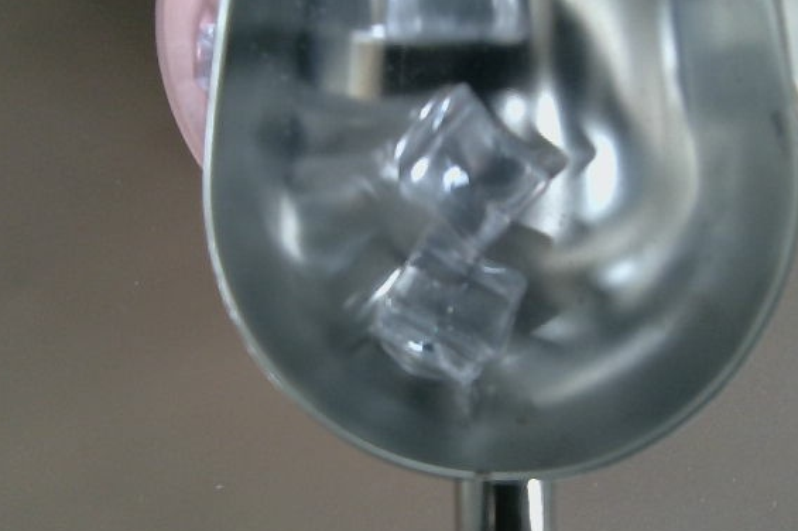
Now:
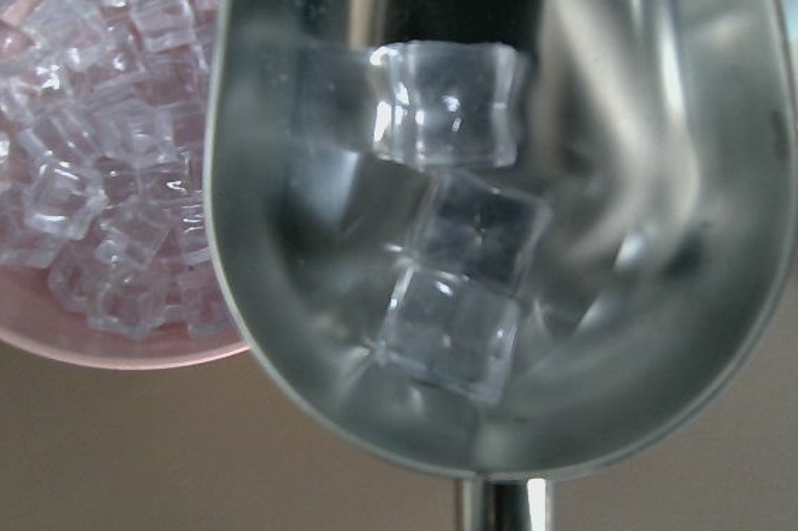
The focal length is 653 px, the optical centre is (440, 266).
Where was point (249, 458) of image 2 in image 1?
hidden
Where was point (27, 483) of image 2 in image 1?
[190, 399]
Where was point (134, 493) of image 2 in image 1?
[299, 433]
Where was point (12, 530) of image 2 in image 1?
[165, 445]
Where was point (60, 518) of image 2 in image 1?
[217, 444]
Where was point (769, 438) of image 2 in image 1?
out of view
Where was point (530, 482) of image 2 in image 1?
on the gripper
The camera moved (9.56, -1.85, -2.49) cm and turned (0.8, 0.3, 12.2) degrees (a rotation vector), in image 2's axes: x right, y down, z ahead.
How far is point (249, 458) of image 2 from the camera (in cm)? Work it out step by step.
Match in image 1: hidden, so can't triangulate
Estimated depth ≈ 30.6 cm
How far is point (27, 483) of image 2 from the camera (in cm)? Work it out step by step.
Match in image 1: (190, 399)
Lens distortion: small
Corrected for the turn = (190, 399) rotated by (-0.8, -0.3, -12.2) degrees = (220, 459)
Disparity in x = 220 - 27 = 193 px
Pixels from centre = 220 - 440 = -220 px
Depth = (focal length × move right - pixels from centre × move ahead) / disparity = (653 × 9.56 - (-220) × (-2.49)) / 193 = (6242.68 - 547.8) / 193 = 5694.88 / 193 = 29.5 cm
